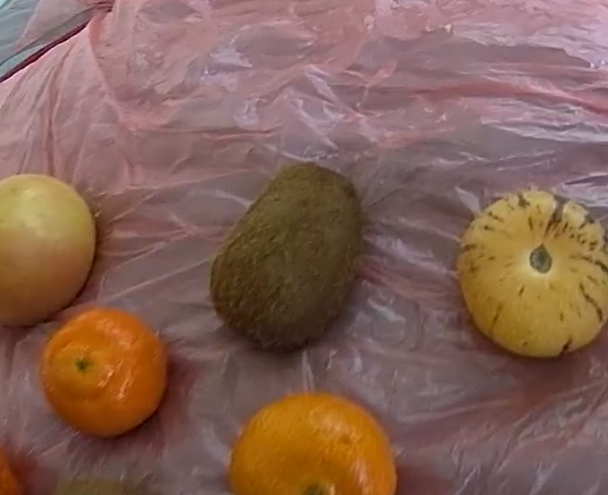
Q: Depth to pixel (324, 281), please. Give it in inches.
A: 7 in
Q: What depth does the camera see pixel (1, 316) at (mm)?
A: 213 mm
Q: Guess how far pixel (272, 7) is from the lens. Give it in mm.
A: 327 mm
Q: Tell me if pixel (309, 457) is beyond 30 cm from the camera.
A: no
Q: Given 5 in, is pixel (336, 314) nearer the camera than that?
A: no
